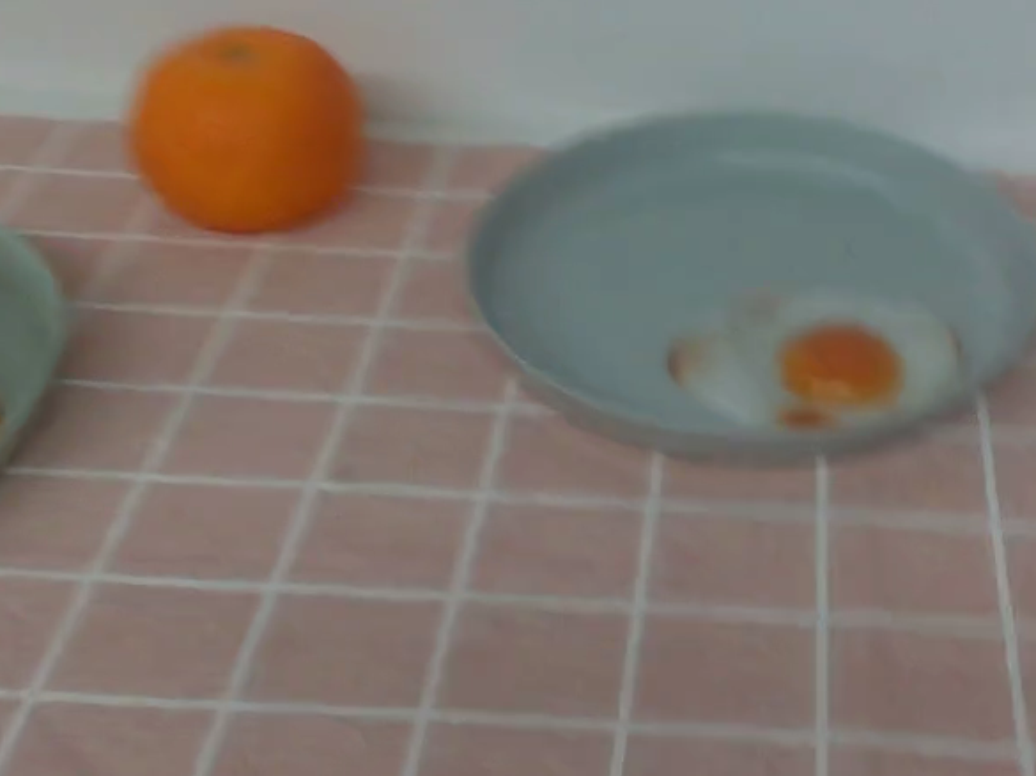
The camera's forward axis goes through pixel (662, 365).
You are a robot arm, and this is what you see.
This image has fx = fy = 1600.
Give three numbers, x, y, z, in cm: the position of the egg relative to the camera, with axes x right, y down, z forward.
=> 4.8, -0.2, 48.6
